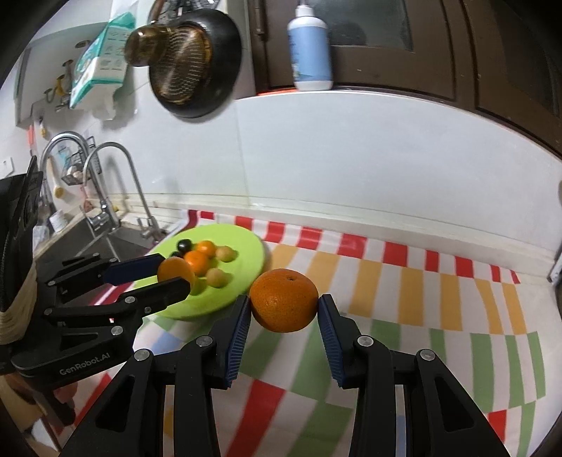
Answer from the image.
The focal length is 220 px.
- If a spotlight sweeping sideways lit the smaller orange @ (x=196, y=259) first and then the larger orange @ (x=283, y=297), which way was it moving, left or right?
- Right.
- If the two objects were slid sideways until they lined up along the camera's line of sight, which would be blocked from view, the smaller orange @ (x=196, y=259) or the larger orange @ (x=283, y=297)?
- The smaller orange.
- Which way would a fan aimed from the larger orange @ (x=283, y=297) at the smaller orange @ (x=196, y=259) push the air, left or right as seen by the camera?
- Left.
